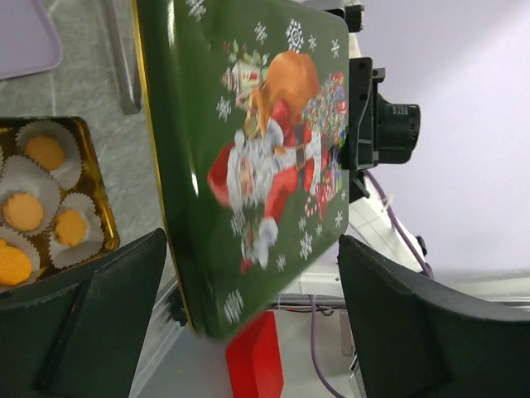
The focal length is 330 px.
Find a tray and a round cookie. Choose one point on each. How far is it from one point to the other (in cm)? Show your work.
Tray: pixel (240, 244), depth ≈ 16.0 cm
Round cookie: pixel (43, 149), depth ≈ 36.0 cm
Gap across the image ≈ 24.9 cm
Depth gap = 36.0 - 16.0 = 20.0 cm
Straight-line distance = √(gap across the image² + depth gap²) = √(24.9² + 20.0²) = 31.9 cm
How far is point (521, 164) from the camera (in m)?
0.75
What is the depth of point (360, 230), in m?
0.47
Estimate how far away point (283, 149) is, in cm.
18.3
